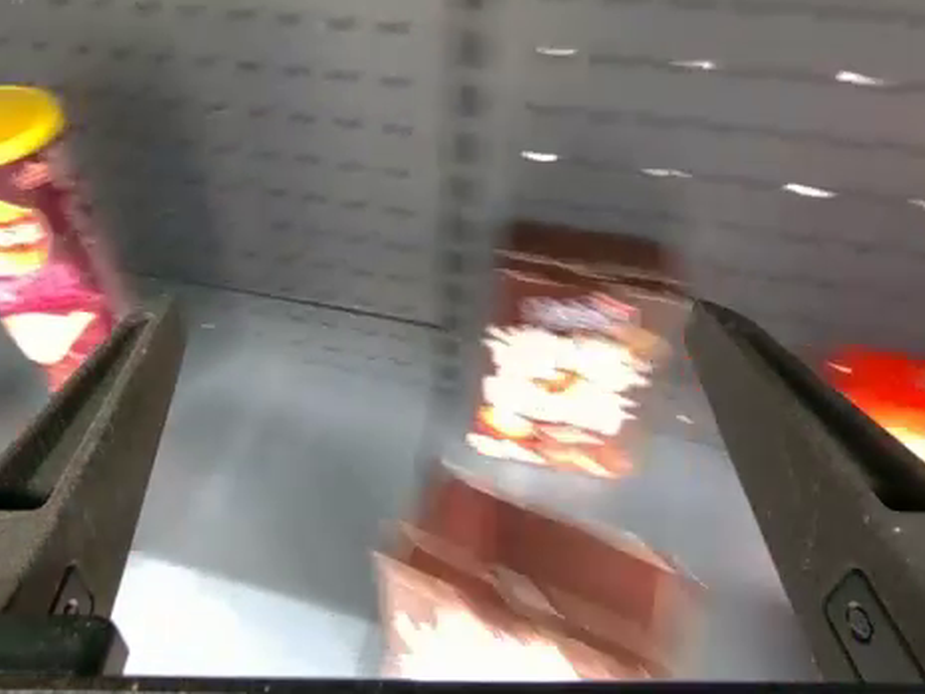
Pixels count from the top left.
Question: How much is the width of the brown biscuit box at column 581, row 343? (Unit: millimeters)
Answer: About 92 mm.

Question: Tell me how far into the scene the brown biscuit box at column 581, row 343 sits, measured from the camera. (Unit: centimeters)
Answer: About 33.9 cm from the camera.

